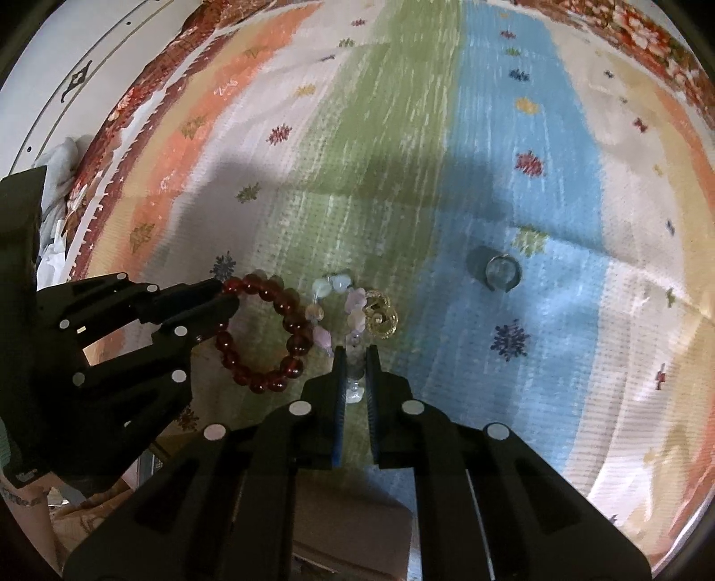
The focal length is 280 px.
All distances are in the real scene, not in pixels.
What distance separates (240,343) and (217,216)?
0.099 m

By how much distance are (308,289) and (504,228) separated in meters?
0.120

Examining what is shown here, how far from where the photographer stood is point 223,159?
0.660 feet

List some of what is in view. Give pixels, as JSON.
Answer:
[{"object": "pale bracelet", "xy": [318, 313]}, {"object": "ring", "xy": [503, 272]}]

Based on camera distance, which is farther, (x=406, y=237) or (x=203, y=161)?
(x=203, y=161)

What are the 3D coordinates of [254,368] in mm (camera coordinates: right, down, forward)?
(-64, 49, 158)

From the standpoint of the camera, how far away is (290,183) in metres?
0.178

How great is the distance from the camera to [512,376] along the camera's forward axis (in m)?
0.123

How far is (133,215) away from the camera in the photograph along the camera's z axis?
0.225 meters

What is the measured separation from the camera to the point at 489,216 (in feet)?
0.468

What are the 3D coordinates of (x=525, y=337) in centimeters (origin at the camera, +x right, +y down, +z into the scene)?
(9.0, 2.6, 12.6)

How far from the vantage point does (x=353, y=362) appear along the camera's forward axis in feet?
0.407

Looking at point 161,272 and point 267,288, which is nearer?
point 267,288

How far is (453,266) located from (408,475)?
0.390 ft

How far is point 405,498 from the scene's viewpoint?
0.121 m

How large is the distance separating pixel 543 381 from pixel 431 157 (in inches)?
5.92

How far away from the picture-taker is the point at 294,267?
164 millimetres

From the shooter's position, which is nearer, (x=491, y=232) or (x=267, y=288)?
(x=491, y=232)
